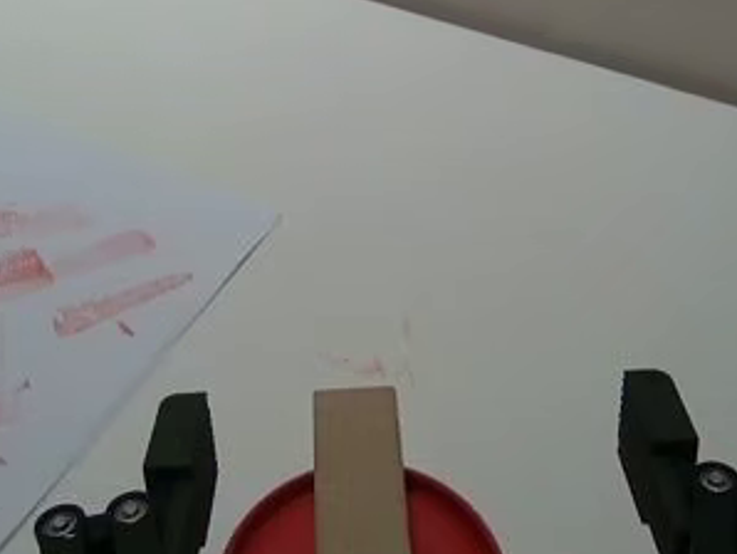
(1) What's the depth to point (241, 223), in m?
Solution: 0.313
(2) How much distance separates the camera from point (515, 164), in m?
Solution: 0.340
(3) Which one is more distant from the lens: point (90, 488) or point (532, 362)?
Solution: point (532, 362)
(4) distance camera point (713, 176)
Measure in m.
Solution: 0.339
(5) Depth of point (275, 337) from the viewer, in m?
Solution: 0.281
